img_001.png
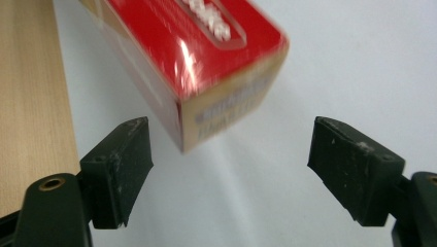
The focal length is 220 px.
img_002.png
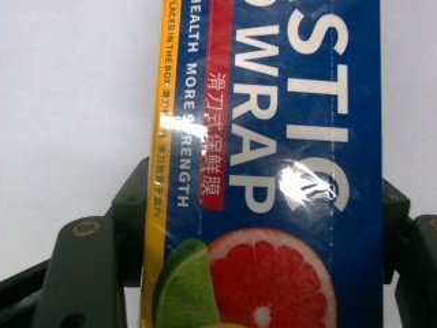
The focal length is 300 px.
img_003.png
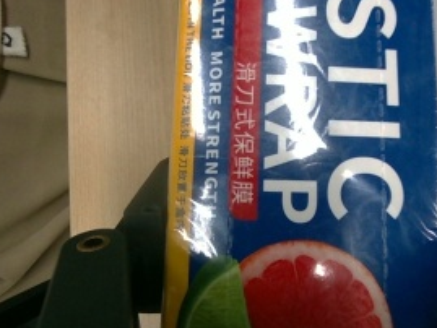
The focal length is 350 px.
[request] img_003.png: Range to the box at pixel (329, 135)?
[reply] 0.07 m
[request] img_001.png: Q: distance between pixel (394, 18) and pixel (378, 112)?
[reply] 0.16 m
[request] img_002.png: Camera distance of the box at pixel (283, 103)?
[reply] 0.07 m
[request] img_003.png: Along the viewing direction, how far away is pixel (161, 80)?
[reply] 0.20 m
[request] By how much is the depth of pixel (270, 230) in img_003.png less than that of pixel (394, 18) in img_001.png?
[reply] 0.23 m
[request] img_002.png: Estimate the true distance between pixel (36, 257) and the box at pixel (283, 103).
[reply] 0.15 m
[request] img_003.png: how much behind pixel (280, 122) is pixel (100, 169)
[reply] 0.13 m
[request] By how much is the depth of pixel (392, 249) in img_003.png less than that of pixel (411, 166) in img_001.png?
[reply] 0.14 m
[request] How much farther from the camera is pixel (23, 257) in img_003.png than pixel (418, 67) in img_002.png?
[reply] 0.06 m
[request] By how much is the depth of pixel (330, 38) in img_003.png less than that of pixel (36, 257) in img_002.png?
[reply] 0.08 m
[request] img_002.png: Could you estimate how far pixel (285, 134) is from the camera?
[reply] 0.07 m
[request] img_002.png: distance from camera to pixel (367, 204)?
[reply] 0.07 m
